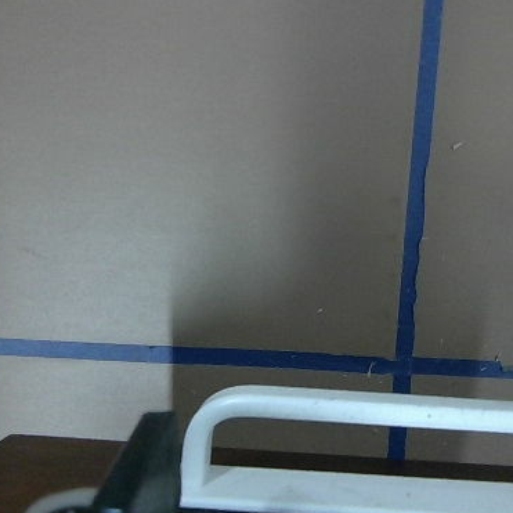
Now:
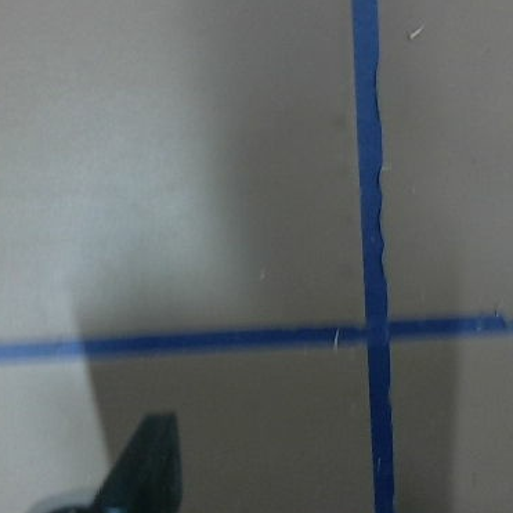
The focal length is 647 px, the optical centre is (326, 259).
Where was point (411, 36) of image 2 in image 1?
[454, 147]
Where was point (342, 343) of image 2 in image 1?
[374, 370]
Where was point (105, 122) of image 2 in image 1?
[221, 181]
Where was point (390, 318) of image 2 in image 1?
[414, 355]
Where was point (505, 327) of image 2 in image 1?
[502, 371]
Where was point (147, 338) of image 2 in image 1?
[222, 350]
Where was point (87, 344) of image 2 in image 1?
[175, 351]
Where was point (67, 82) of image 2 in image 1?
[197, 149]
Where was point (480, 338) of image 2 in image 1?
[482, 378]
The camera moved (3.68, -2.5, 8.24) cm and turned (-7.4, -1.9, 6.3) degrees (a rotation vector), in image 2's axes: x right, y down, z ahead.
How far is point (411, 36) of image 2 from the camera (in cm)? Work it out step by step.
Same point in image 1: (454, 147)
Lens distortion: small
Corrected for the turn = (454, 147) rotated by (7.4, 1.9, -6.3) degrees = (463, 42)
Parallax in x = 463 - 411 = 52 px
Pixels from centre = 463 - 326 = 137 px
Depth = (focal length * move right - pixels from centre * move ahead) / parallax = (647 * 3.68 - 137 * 8.24) / 52 = (2380.96 - 1128.88) / 52 = 1252.08 / 52 = 24.1 cm
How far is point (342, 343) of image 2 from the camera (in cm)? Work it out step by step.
Same point in image 1: (374, 370)
Lens distortion: small
Corrected for the turn = (374, 370) rotated by (7.4, 1.9, -6.3) degrees = (402, 279)
Parallax in y = 279 - 343 = -64 px
Pixels from centre = 279 - 259 = 20 px
Depth = (focal length * move down - pixels from centre * move ahead) / parallax = (647 * (-2.5) - 20 * 8.24) / (-64) = (-1617.5 - 164.8) / (-64) = -1782.3 / (-64) = 27.8 cm
